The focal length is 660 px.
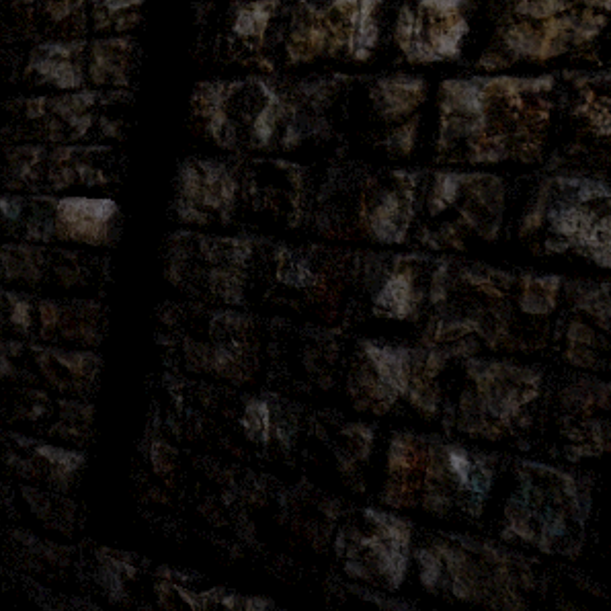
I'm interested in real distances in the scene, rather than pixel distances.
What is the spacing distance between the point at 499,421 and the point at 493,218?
3.46 ft

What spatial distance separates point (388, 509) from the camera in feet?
11.8

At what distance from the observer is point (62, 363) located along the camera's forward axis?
4354 millimetres

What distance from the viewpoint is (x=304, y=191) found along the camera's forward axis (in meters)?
4.05

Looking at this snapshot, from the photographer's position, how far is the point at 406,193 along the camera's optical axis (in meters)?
3.78

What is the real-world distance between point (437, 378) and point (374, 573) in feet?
3.85

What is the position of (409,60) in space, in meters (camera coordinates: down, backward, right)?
(-1.28, -3.87, 0.55)

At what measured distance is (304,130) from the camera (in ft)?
13.4

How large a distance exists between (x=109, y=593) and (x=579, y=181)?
3691mm

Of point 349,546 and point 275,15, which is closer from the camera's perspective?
point 349,546

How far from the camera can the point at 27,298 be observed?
454cm

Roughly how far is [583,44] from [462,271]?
1.19m

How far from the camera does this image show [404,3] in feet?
12.8

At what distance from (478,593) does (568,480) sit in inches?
30.2

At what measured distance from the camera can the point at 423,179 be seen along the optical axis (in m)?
3.75

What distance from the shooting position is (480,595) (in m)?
3.33

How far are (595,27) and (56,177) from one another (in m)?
3.27

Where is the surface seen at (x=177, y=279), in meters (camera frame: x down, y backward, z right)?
(-0.13, -4.37, -0.85)

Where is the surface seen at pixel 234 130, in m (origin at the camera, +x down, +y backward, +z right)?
(-1.04, -4.30, -0.45)
